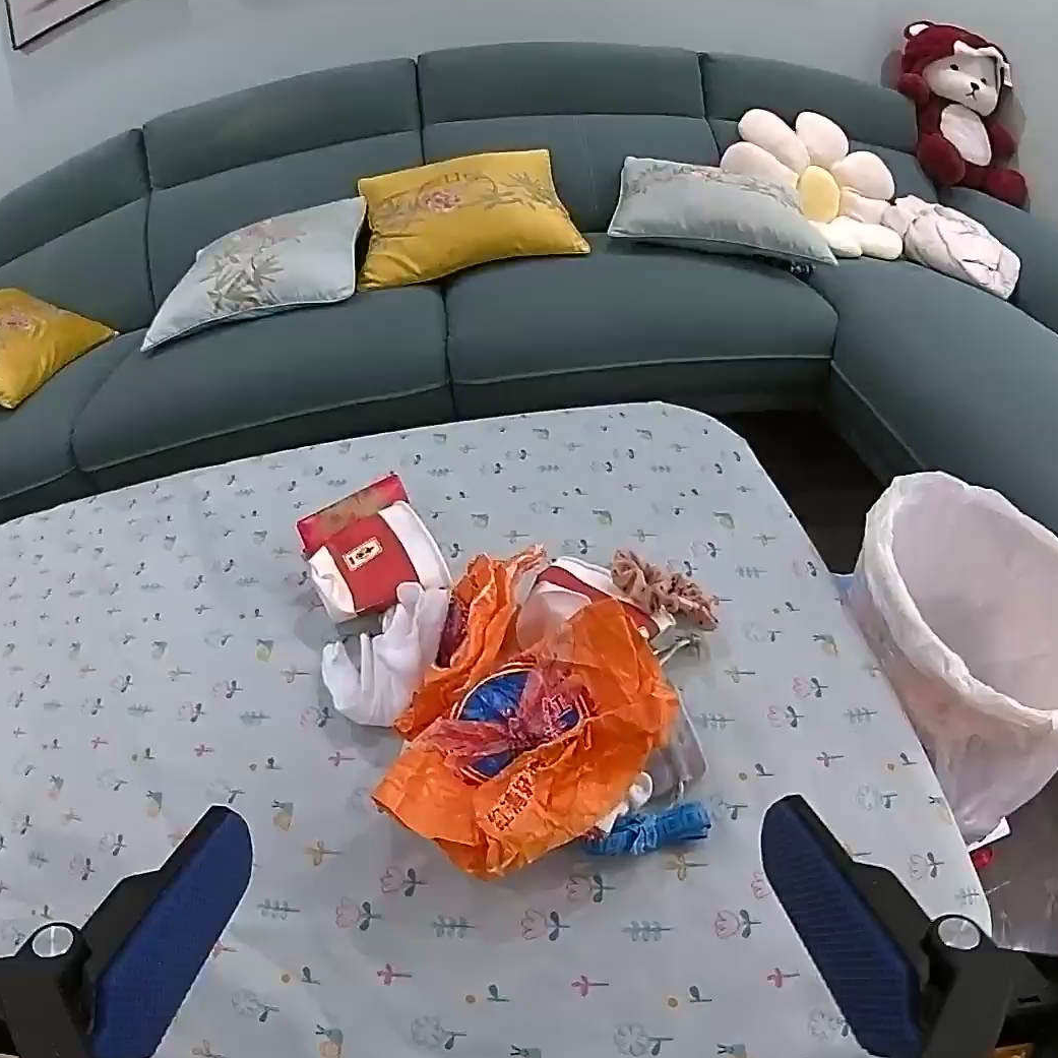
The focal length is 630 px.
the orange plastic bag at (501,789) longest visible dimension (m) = 0.138
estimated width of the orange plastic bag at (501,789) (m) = 0.090
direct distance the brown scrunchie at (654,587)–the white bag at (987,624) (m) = 0.405
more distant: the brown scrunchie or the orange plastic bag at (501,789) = brown scrunchie
